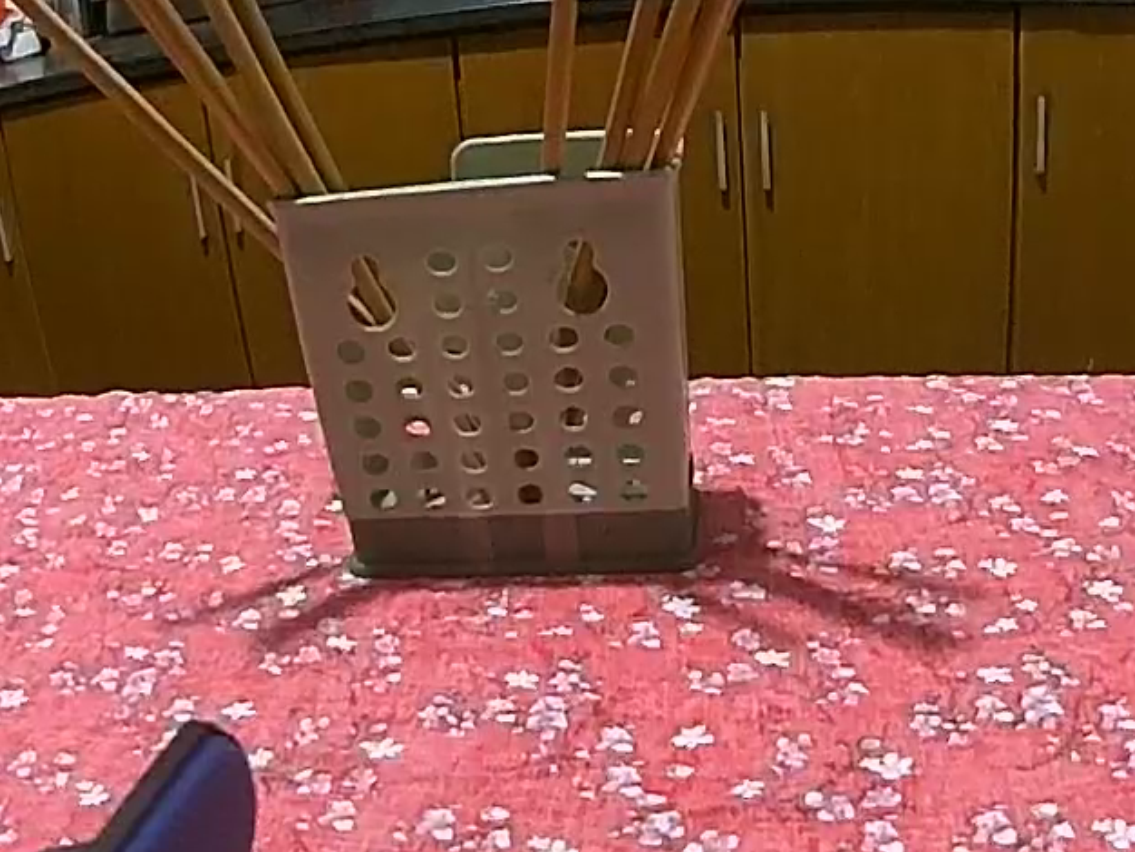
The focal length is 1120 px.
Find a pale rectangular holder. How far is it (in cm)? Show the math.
Position in the image: (503, 432)
Edge pixels: (473, 141), (498, 576)
Apparent span = sqrt((498 - 473)^2 + (576 - 141)^2) = 436 px
Real span ≈ 15.5 cm
Depth = focal length * real span / apparent span = 1120 * 15.5 / 436 = 39.8 cm
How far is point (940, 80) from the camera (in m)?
1.41
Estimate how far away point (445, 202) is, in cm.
32.6
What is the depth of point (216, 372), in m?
1.58
